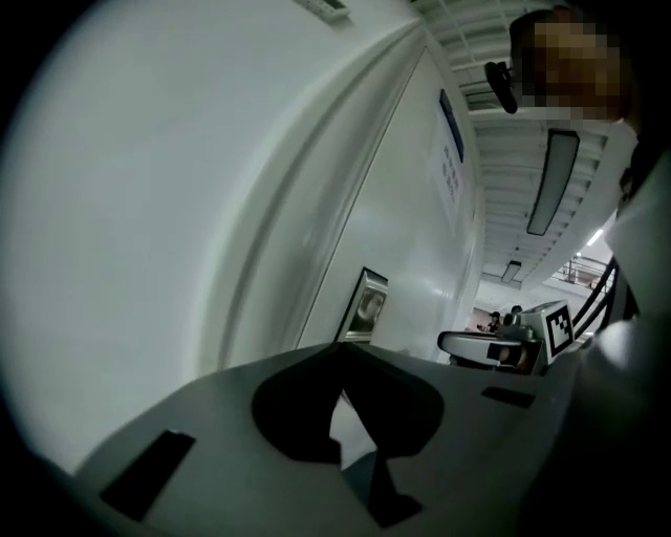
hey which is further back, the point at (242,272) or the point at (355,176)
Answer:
I think the point at (355,176).
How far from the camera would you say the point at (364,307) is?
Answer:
The depth is 23.1 centimetres.
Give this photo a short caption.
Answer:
Gripper approaching a white door
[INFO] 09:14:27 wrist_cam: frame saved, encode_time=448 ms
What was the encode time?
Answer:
448 ms
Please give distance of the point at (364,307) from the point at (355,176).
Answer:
Roughly 18.0 centimetres in a straight line.
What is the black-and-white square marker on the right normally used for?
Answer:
Visual tracking by a camera
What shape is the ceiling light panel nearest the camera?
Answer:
It is a long, narrow rectangle.
